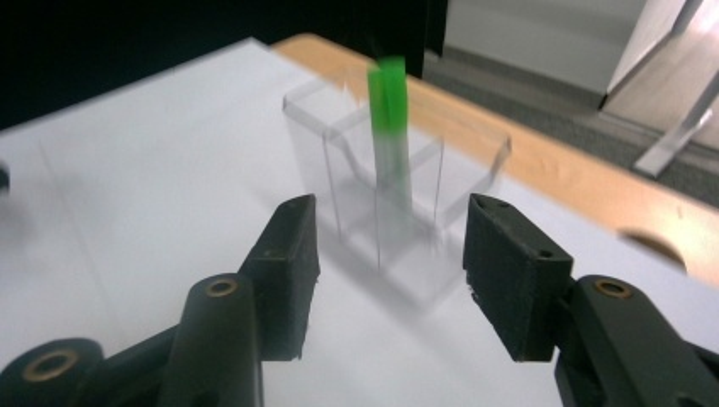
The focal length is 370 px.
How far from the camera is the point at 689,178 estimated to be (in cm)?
120.7

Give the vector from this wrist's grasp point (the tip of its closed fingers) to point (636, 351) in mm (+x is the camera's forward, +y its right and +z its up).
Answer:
(-61, 30, -15)

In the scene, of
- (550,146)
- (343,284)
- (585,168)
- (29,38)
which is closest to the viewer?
(343,284)

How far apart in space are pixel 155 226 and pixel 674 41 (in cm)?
257.2

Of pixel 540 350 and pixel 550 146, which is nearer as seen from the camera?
pixel 540 350

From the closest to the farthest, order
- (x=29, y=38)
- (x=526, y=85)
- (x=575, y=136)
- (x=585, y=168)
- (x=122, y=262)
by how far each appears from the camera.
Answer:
(x=122, y=262), (x=585, y=168), (x=29, y=38), (x=575, y=136), (x=526, y=85)

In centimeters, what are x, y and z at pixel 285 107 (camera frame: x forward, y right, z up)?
(23.3, -4.6, 6.0)

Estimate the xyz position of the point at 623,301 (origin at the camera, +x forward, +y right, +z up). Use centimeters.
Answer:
(6.2, 4.5, -1.7)

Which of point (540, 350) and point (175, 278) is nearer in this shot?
point (540, 350)

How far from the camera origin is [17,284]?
0.271 metres

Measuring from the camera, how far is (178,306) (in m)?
0.250

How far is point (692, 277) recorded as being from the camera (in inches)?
9.42

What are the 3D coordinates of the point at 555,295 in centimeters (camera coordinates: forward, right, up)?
(7.1, 3.8, -1.8)

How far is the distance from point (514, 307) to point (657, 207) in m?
0.321

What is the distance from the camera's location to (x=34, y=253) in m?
0.290

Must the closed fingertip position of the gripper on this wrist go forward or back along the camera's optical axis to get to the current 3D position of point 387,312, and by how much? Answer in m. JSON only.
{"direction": "forward", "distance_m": 0.123}

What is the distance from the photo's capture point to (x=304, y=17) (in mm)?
1141

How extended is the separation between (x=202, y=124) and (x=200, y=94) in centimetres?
7.1

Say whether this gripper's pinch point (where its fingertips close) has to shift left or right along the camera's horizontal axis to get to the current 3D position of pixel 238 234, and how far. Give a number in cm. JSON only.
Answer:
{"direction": "left", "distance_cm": 10.4}

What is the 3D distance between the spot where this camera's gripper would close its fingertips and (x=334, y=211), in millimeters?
165

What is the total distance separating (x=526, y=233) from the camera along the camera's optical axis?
7.9 cm

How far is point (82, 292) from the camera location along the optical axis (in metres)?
0.263

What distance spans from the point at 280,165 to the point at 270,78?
178mm

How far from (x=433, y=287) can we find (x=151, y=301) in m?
0.194

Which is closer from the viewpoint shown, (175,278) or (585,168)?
(175,278)

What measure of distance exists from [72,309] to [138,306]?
1.84 inches

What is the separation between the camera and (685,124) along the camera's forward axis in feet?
4.340
